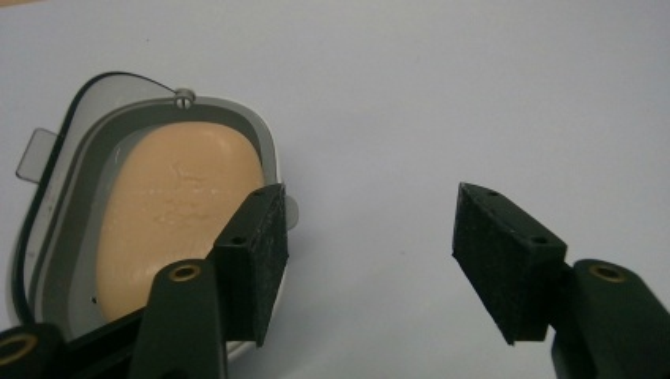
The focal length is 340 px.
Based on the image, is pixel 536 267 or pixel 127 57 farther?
pixel 127 57

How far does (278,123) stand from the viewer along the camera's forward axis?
0.227 metres

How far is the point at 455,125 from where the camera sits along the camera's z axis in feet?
0.768

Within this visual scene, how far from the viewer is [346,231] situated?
0.616 ft

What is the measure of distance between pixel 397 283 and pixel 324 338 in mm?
45

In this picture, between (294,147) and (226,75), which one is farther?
(226,75)

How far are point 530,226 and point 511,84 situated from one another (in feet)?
0.737

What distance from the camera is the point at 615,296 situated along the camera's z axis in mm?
60

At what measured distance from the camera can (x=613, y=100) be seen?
25.7 cm

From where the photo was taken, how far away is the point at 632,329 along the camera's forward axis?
0.053 metres

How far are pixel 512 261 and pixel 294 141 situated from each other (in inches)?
6.53

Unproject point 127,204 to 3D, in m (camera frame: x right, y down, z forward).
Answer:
(-0.087, 0.006, 0.143)

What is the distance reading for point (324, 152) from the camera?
0.216 m

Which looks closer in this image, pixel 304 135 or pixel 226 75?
pixel 304 135

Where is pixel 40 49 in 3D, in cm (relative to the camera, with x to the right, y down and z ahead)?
(-22.1, -10.5, 25.6)

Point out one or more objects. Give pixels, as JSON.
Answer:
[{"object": "open grey soap case", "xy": [71, 237]}]

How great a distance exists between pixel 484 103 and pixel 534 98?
0.041 m

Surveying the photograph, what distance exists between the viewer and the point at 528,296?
0.071m
